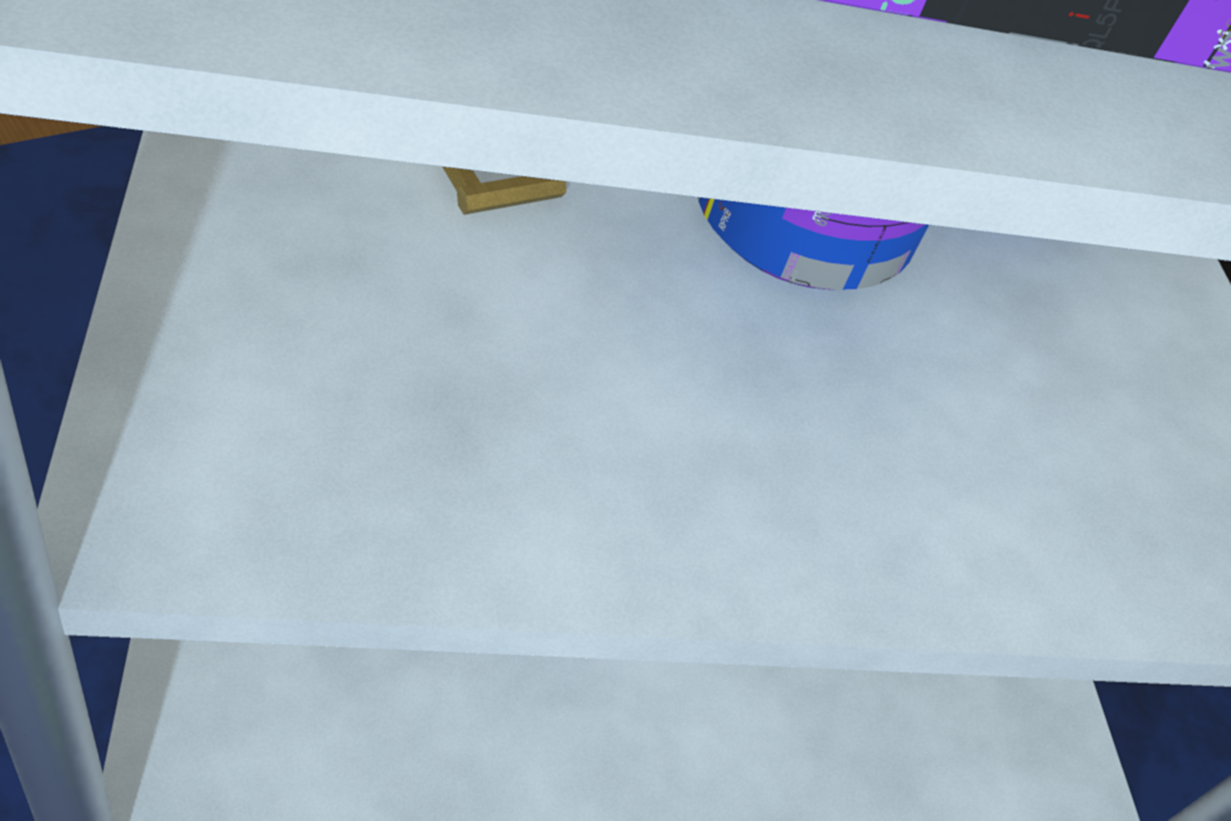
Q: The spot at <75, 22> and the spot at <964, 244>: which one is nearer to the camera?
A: The spot at <75, 22>.
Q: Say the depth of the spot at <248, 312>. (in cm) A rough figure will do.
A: Approx. 34 cm.
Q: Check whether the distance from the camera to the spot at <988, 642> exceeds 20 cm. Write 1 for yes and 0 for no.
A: 1
